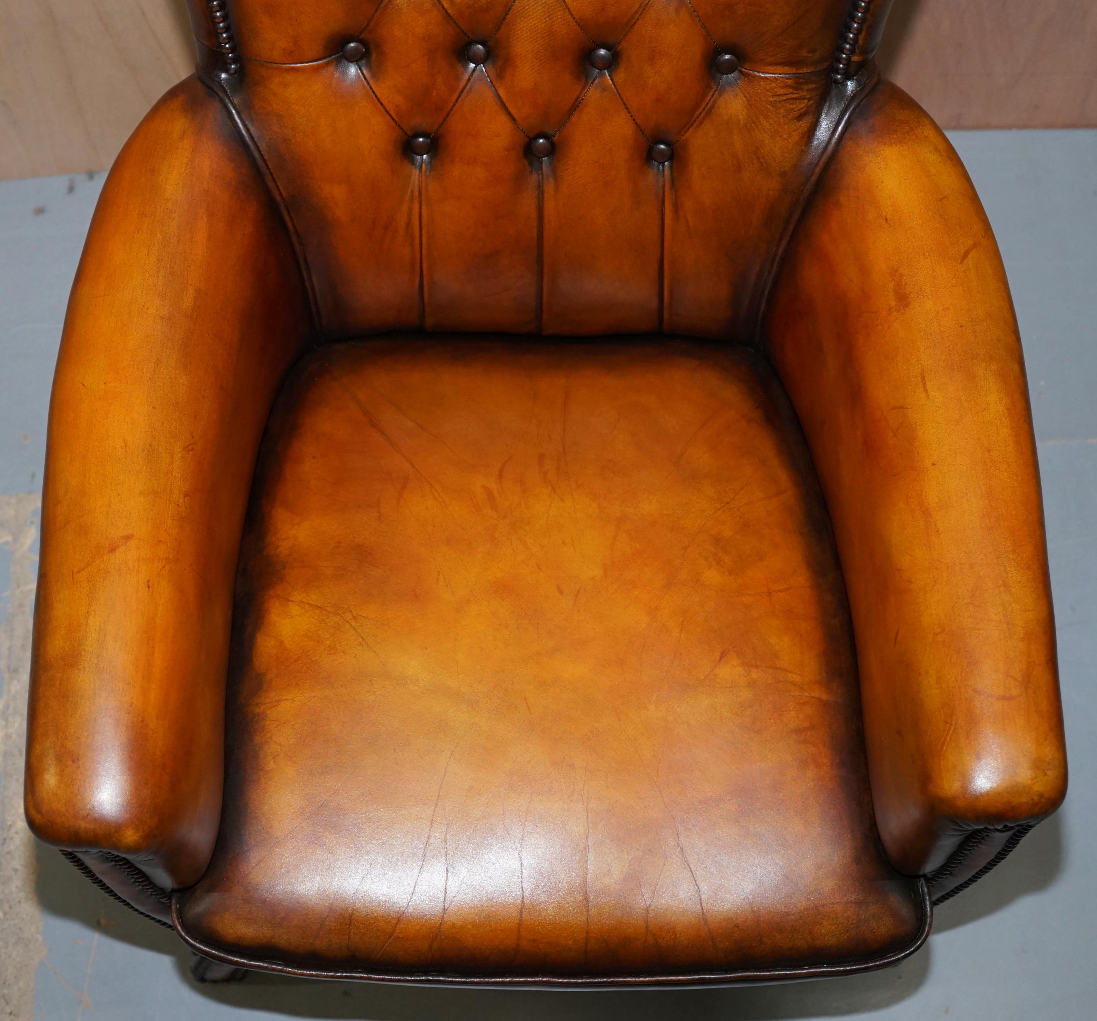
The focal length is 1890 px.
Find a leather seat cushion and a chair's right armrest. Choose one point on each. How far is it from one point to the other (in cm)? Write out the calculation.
Leather seat cushion: at (545, 678), depth ≈ 136.6 cm
Chair's right armrest: at (157, 490), depth ≈ 128.7 cm
Difference across the image ≈ 29.6 cm
Depth difference = 136.6 - 128.7 = 7.9 cm
Distance = √(difference across the image² + depth difference²) = √(29.6² + 7.9²) = 30.6 cm
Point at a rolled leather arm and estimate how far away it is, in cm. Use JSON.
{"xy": [926, 488], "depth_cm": 129.8}
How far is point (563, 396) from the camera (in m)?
1.50
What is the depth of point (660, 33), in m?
1.38
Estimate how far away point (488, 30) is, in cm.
138.1
